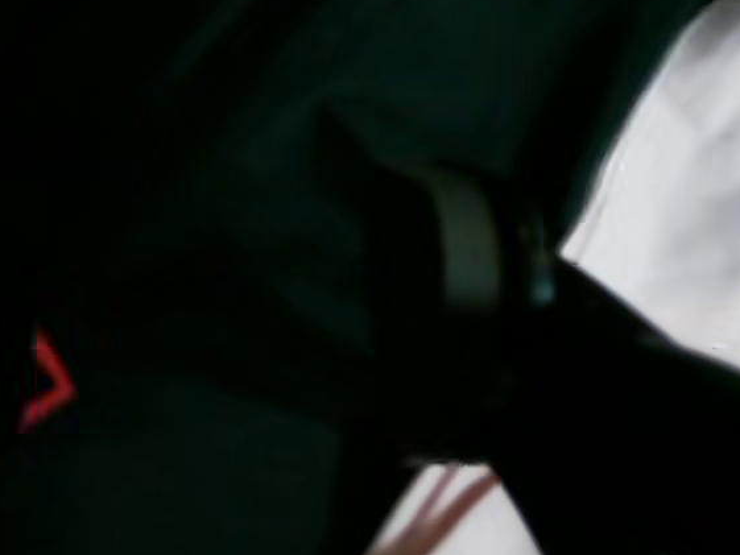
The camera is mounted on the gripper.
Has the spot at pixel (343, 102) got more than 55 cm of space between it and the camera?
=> no
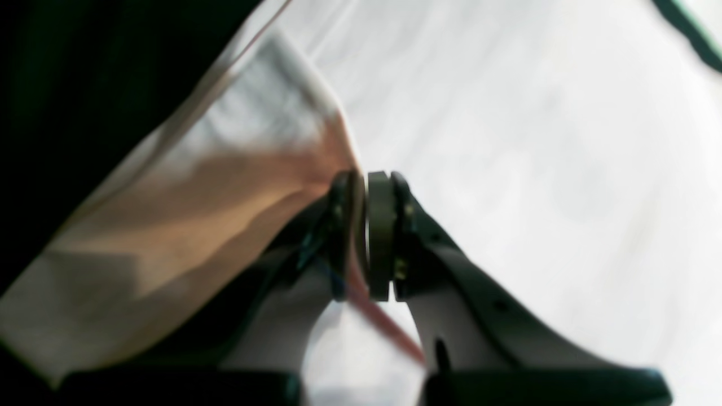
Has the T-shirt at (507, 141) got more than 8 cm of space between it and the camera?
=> yes
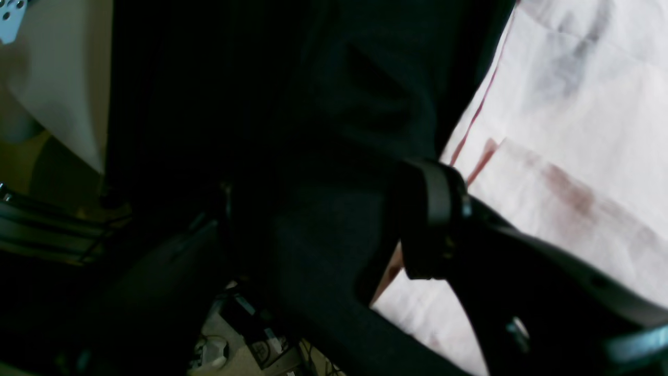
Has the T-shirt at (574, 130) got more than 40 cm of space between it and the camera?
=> no
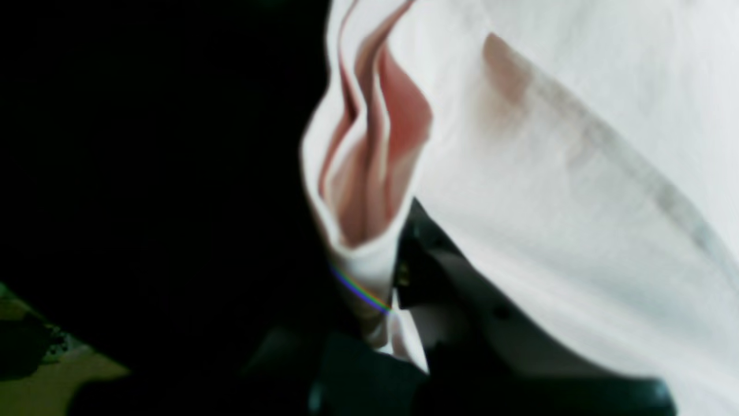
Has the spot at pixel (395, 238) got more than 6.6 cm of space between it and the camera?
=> yes
